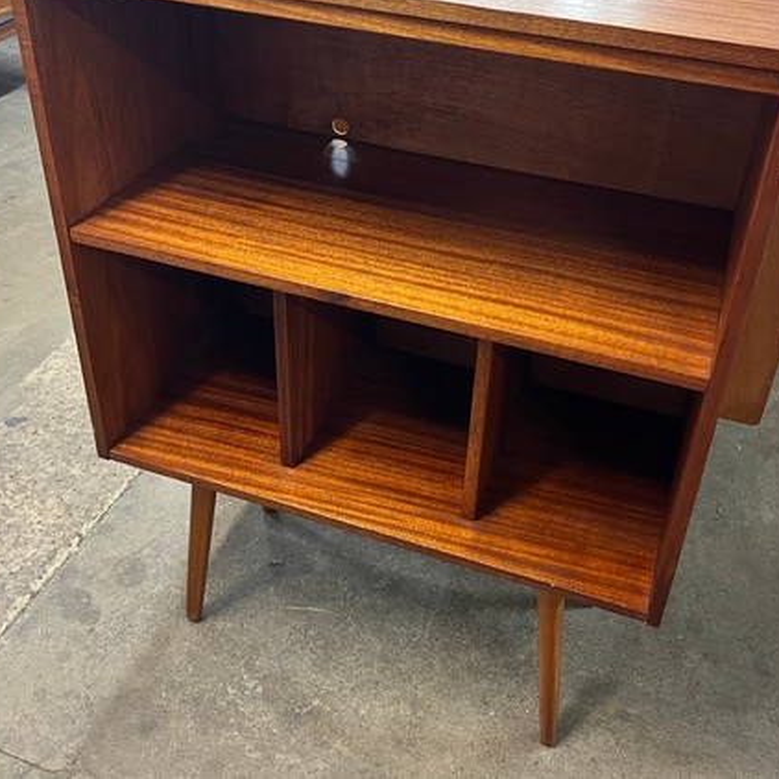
* **the middle shelf at pixel (438, 246) observed depth:** 1.65 m
* **the spot at (253, 617)/the spot at (576, 283) closer to camera:** the spot at (576, 283)
* **depth reading for the spot at (390, 432):** 1.85 m
* **the spot at (198, 226) depth (from camera):** 1.66 m
* **spatial distance the spot at (198, 226) to the middle shelf at pixel (438, 246):** 0.28 m
